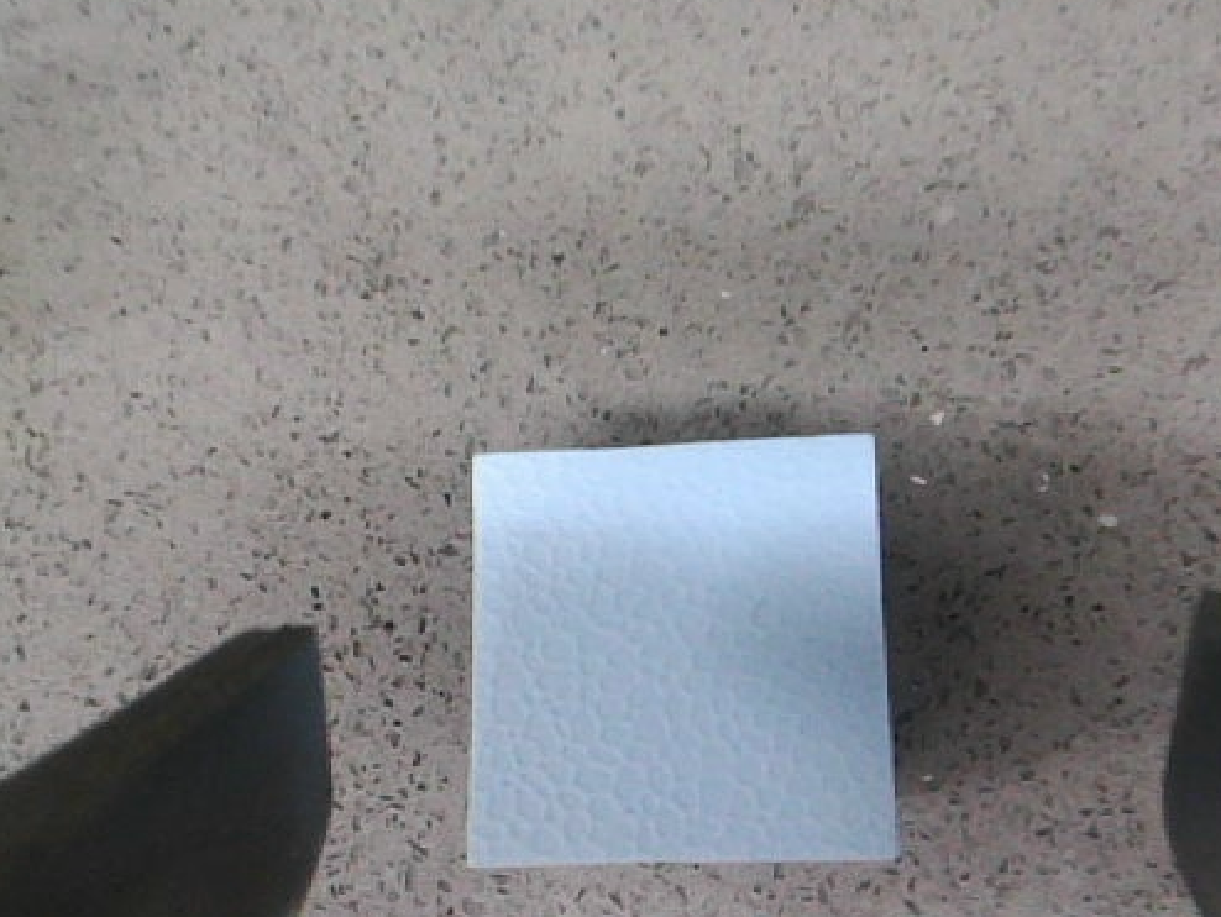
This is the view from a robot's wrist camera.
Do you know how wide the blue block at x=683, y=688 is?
Best guess: 5.9 centimetres.
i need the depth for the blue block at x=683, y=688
17.3 centimetres, roughly.
